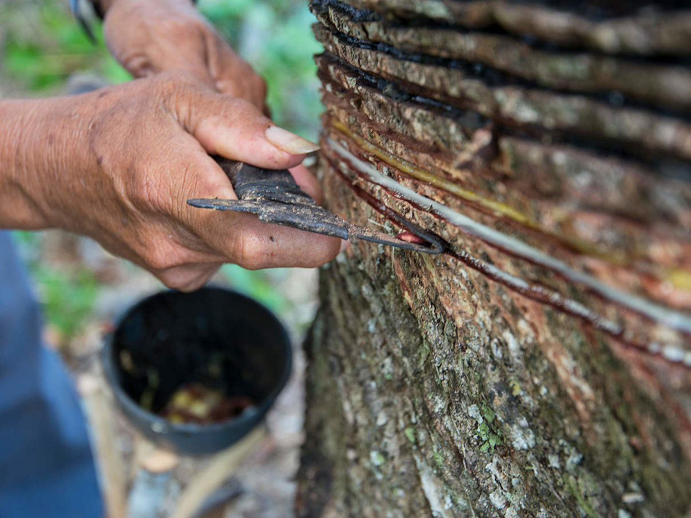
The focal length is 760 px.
The breadth of the black collection cup at (196, 356) is about 5.1 in.
The photo places the black collection cup at (196, 356) at a depth of 21.9 in.
